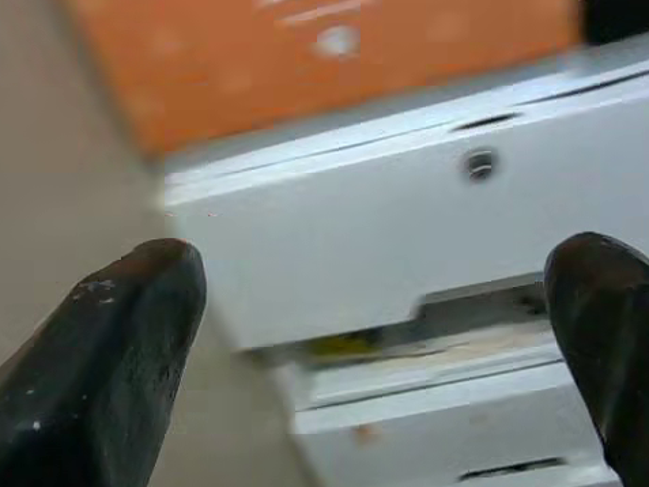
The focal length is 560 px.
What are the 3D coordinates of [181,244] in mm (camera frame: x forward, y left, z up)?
(92, 23, 0)

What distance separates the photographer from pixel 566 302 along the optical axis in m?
0.092

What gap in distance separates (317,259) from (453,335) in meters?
0.178

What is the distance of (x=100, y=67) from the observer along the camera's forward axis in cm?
32.3

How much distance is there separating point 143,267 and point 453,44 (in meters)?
0.288

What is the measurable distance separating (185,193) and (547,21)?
0.800 ft

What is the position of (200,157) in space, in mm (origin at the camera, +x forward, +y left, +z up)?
(365, 81, 56)

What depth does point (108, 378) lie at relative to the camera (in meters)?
0.064

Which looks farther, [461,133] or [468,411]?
[468,411]

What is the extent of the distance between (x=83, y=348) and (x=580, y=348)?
0.072 m

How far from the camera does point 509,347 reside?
49.3 cm

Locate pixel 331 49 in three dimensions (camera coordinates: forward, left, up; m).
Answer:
(0.319, -0.004, 0.112)

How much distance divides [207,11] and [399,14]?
0.348ft

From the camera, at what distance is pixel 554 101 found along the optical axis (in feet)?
1.122

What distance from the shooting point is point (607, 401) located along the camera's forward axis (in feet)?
0.258

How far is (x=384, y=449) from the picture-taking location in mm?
537

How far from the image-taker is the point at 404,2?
30.4cm

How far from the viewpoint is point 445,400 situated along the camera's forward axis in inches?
19.72

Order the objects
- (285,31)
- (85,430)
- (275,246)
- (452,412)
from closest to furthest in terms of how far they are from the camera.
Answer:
(85,430) < (285,31) < (275,246) < (452,412)

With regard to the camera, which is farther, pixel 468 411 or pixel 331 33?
pixel 468 411

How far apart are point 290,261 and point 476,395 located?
0.232 m

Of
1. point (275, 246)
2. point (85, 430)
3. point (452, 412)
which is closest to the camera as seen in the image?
point (85, 430)

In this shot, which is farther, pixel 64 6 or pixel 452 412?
pixel 452 412
